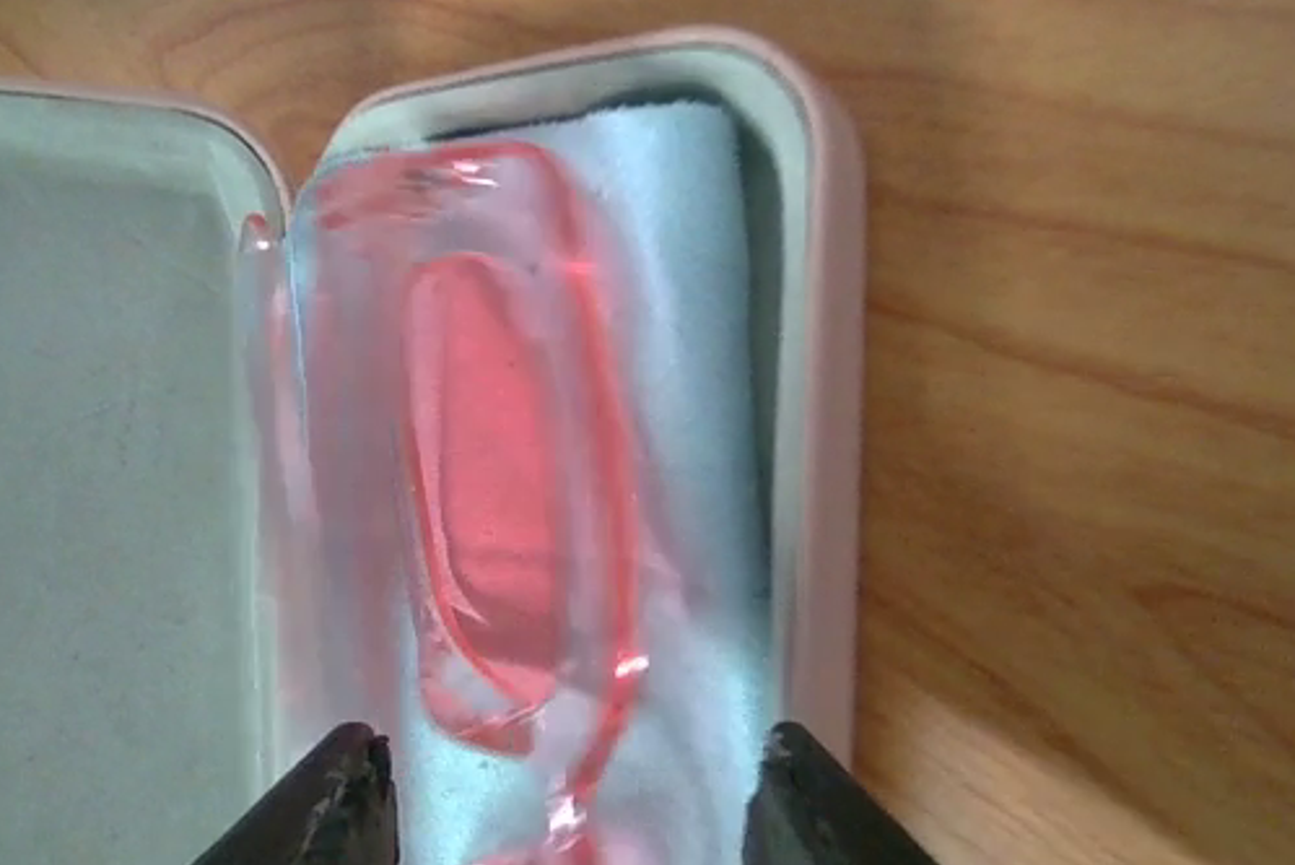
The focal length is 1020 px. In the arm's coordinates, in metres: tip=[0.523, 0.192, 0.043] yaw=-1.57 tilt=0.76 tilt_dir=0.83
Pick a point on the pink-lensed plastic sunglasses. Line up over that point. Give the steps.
Pink-lensed plastic sunglasses: at (504, 474)
Spot straight below the gripper: (657, 718)
Offset right in the image ≈ -0.018 m
Offset up in the image ≈ 0.026 m
Image right, in the arm's axes = (cos(yaw), sin(yaw)) = (cos(-1.57), sin(-1.57)) = (0.001, -1.000)
Image up, in the arm's axes = (-sin(yaw), cos(yaw)) = (1.000, 0.001)
Move = offset right * image right + offset up * image up = -0.018 * (0.001, -1.000) + 0.026 * (1.000, 0.001) = (0.026, 0.018) m
New position = tip + move = (0.523, 0.192) + (0.026, 0.018) = (0.549, 0.210) m
Length of the move = sqrt(0.026^2 + 0.018^2) = 0.032 m
Already lined up (within 0.02 m)? 0.032 >= 0.02, so no
